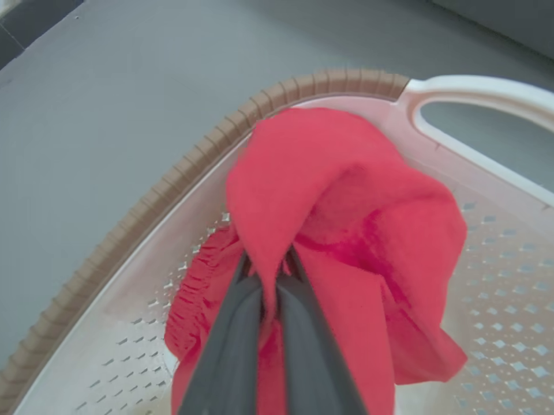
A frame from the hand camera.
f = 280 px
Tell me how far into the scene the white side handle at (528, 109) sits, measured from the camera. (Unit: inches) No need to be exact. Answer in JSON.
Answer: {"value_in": 4}
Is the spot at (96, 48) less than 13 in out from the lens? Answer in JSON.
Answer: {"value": false}
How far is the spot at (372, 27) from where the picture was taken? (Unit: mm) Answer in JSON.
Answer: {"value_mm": 396}
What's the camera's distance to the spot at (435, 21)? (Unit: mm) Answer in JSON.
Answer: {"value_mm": 387}
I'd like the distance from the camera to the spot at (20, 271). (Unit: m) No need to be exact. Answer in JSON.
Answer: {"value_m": 0.31}
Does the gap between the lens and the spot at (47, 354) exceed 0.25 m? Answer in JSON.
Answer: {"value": false}
